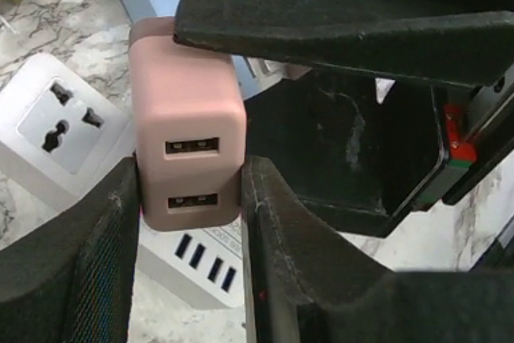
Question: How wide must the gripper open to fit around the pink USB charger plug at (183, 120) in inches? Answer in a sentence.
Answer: The pink USB charger plug at (183, 120) has a width of 1.0 inches.

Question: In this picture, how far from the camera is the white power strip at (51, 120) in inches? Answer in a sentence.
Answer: The estimated depth of the white power strip at (51, 120) from the camera is 10.2 inches.

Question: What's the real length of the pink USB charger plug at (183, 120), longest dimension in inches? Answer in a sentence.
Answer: In the real world, the longest dimension of the pink USB charger plug at (183, 120) is about 1.8 inches.

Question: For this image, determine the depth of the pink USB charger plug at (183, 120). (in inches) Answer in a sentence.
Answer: Seen from the camera, the pink USB charger plug at (183, 120) lies at a depth of 5.1 inches.

